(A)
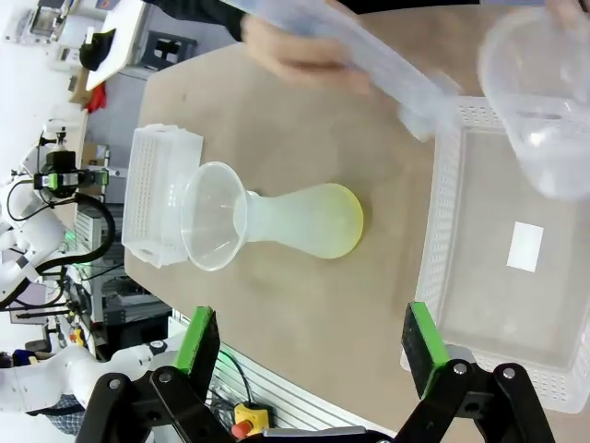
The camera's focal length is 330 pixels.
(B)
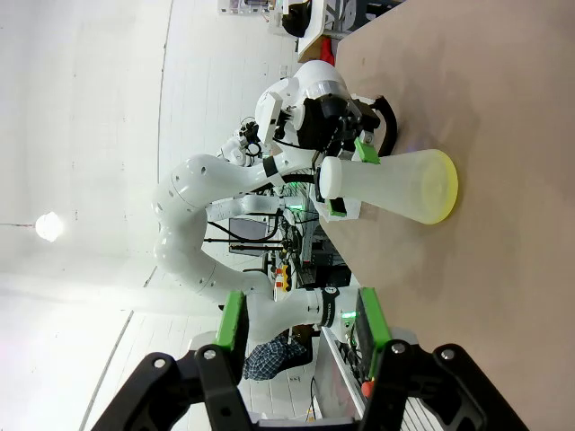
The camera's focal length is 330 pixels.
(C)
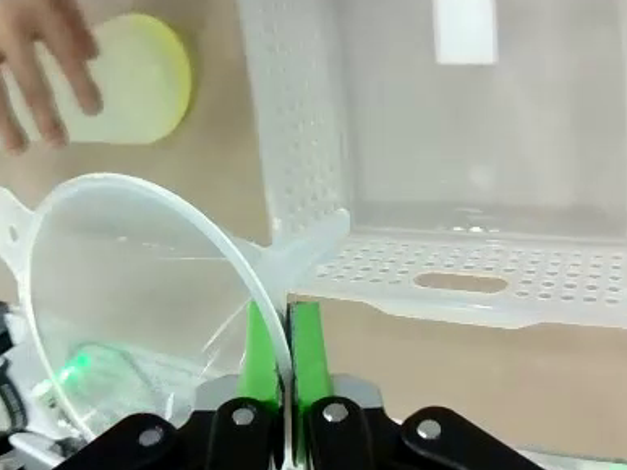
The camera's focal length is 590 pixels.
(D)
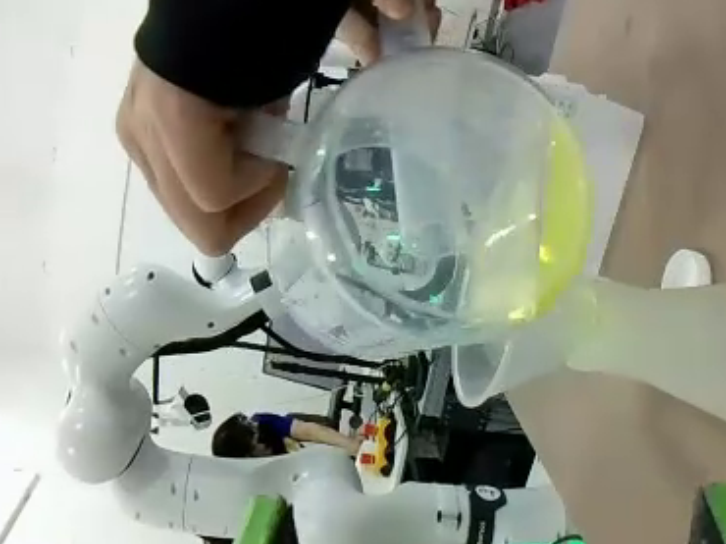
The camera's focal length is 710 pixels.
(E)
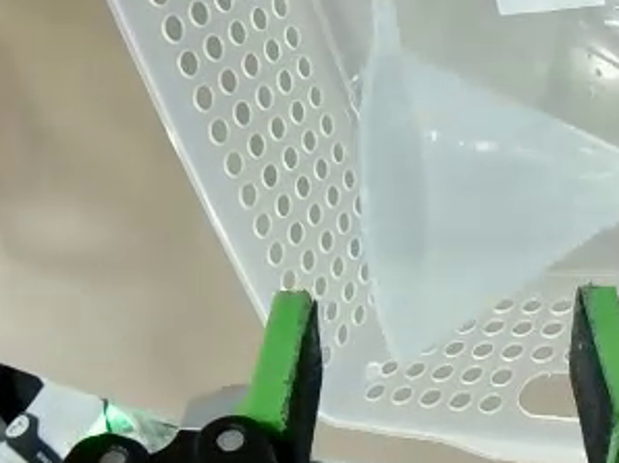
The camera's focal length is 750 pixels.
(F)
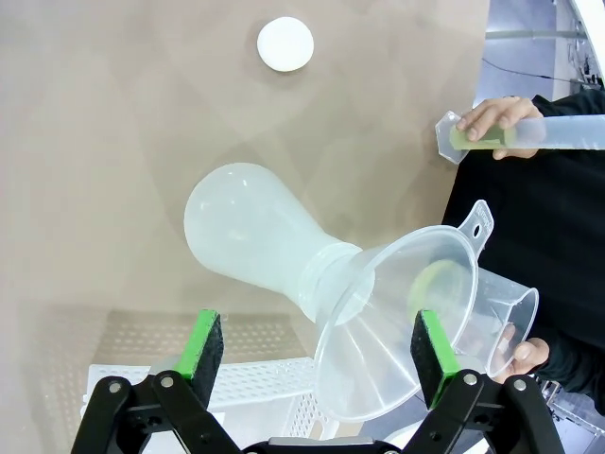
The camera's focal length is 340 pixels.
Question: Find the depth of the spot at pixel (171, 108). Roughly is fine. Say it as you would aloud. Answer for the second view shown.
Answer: three hundred eighty-eight centimetres

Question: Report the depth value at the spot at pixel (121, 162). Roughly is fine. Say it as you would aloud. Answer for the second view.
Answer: three hundred ninety-five centimetres

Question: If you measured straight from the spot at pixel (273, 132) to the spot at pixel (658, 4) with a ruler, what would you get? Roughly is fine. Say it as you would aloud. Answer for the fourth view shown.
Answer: fifty-five centimetres

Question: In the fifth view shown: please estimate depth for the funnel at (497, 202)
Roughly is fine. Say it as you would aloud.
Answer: twenty-eight centimetres

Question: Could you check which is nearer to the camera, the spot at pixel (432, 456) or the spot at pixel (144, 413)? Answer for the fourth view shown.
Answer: the spot at pixel (144, 413)

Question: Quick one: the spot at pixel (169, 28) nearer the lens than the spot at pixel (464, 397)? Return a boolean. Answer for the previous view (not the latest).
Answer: true

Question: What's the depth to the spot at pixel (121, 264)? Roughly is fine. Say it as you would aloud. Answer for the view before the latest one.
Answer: forty-five centimetres

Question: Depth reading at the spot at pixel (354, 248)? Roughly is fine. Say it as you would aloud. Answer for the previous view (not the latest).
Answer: twenty-nine centimetres

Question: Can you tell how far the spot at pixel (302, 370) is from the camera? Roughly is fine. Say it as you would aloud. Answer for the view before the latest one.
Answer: thirteen centimetres

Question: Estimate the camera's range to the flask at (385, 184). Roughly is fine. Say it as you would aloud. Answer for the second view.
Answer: thirty-four centimetres

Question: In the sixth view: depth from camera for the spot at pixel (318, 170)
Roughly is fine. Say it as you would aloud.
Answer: thirty-five centimetres

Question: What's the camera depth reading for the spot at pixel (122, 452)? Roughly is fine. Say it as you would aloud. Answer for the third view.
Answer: nine centimetres

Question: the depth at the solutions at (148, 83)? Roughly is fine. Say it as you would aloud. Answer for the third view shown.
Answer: forty-five centimetres

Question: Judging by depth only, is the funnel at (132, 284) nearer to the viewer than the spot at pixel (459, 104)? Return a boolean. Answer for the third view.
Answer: true

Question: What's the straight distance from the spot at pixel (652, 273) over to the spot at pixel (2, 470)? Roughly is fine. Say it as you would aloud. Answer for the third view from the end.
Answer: three hundred ninety-six centimetres

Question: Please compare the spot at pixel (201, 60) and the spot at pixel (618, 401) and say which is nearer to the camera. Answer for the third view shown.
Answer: the spot at pixel (618, 401)

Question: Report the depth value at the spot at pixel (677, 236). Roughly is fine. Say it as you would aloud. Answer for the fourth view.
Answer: fifty-six centimetres

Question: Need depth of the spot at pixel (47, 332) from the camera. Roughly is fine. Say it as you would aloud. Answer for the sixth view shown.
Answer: twenty-four centimetres

